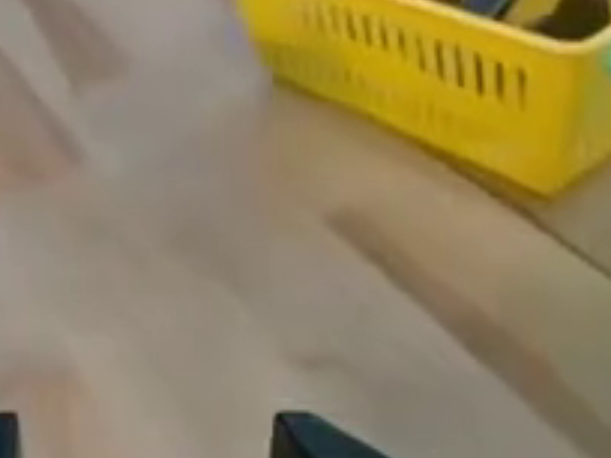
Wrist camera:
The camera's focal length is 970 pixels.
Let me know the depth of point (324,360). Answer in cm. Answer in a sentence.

The camera is separated from point (324,360) by 25.9 centimeters.

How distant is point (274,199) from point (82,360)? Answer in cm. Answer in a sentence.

Between point (82,360) and point (274,199), the distance is 8.5 centimeters.

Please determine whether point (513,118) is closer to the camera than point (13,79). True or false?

true

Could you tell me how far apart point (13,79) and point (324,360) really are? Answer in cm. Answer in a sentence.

The straight-line distance between point (13,79) and point (324,360) is 21.5 centimeters.

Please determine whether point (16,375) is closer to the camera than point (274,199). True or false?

true

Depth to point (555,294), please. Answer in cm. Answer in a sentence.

Looking through the camera, point (555,294) is about 27.1 centimeters away.

